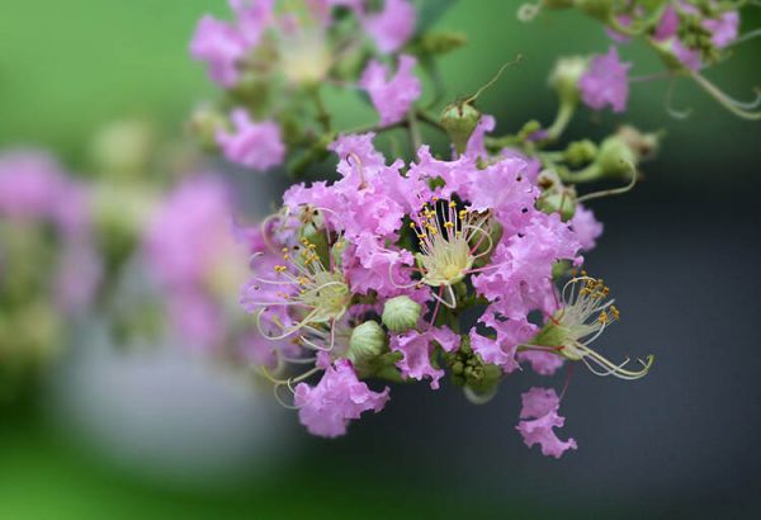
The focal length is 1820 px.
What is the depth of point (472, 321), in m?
0.354
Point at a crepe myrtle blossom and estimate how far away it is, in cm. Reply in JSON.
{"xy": [420, 284], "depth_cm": 34.6}
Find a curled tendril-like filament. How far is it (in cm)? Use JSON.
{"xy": [729, 100], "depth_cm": 40.1}
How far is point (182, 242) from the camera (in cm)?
53.0
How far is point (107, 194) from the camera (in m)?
0.533
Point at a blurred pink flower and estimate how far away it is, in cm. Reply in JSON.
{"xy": [253, 142], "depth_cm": 40.6}
